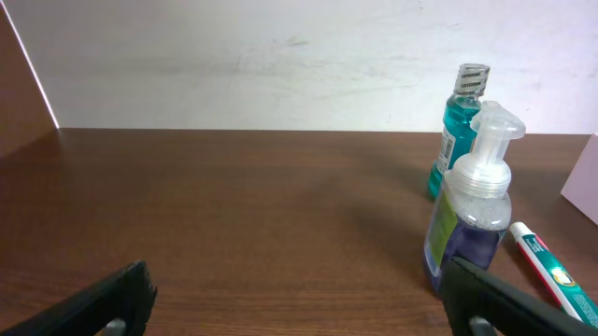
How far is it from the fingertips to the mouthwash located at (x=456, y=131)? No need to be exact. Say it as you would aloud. Thirty-three centimetres.
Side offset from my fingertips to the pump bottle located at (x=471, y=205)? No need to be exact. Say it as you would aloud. Thirteen centimetres to the right.
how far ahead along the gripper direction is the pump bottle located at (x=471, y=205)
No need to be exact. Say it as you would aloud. Thirteen centimetres.
